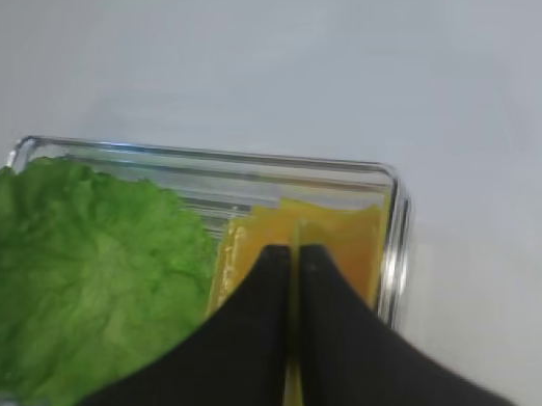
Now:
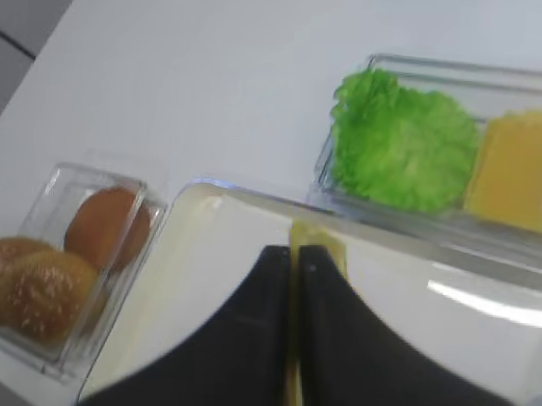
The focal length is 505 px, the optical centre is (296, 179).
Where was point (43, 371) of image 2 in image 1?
out of view
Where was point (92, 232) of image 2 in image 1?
out of view
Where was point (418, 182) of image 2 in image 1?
[125, 353]
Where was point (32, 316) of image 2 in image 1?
out of view
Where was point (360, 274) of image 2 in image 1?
out of view
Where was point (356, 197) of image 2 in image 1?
[20, 404]
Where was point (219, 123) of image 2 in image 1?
out of view
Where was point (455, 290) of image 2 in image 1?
out of view
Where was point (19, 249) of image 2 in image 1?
out of view
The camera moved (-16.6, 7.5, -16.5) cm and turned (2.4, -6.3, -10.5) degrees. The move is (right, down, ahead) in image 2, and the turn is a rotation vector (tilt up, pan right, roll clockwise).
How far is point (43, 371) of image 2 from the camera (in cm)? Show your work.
In image 1: out of view, so can't triangulate
Depth ~ 46.5 cm
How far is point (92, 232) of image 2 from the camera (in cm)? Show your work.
In image 1: out of view, so can't triangulate
Depth ~ 52.8 cm
